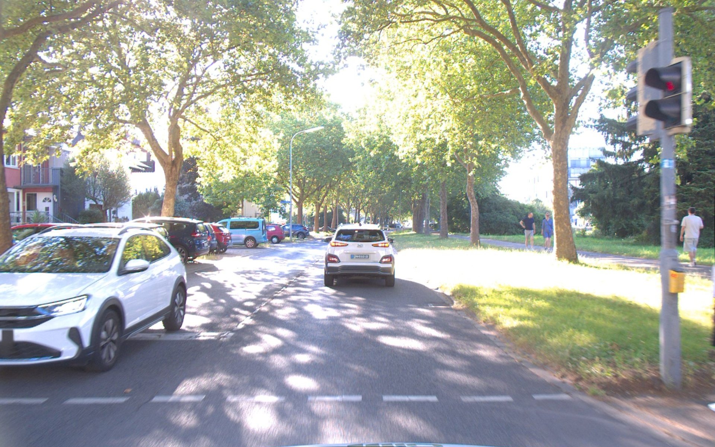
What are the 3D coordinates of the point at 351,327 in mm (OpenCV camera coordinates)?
(-179, 1541, 9039)

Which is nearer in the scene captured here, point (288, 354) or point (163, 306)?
point (288, 354)

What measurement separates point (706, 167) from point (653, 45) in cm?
3391

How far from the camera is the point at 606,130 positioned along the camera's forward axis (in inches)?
1652

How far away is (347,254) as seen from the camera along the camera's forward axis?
14478 millimetres

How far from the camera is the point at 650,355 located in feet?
20.5

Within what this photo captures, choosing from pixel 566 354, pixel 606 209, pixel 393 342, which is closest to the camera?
pixel 566 354

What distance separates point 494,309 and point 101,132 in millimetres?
19313

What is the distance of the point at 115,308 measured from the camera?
22.5ft

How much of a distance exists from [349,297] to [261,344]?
5.18 m

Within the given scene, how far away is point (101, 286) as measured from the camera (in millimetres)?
6420

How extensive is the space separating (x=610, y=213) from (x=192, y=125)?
28190 mm

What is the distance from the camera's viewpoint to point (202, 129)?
99.0 feet

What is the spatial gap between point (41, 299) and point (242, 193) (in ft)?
108

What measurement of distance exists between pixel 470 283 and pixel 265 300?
4.82 m

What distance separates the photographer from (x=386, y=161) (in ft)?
140

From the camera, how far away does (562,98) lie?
715 inches

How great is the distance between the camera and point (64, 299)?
5.97 m

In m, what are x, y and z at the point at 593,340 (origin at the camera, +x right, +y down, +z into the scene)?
(2.73, 1.36, 7.15)

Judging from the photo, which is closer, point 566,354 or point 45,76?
point 566,354

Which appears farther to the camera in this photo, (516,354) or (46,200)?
(46,200)

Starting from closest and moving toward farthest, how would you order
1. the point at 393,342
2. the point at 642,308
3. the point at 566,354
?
the point at 566,354 < the point at 393,342 < the point at 642,308

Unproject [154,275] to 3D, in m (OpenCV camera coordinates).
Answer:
(-2.75, 0.70, 7.91)
